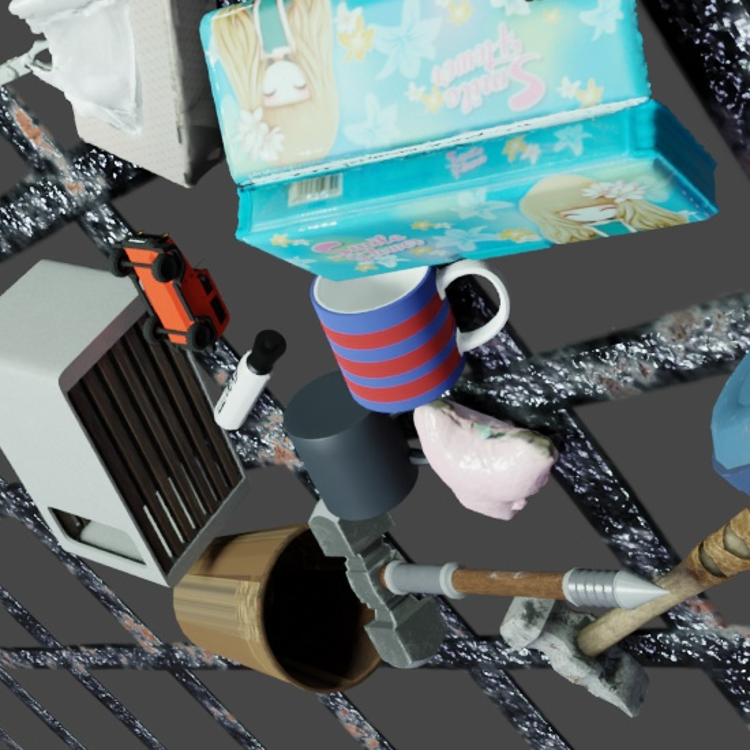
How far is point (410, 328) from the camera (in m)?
0.707
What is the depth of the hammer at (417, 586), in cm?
85.0
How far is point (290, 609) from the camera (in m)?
0.961
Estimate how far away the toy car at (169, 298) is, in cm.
86.4
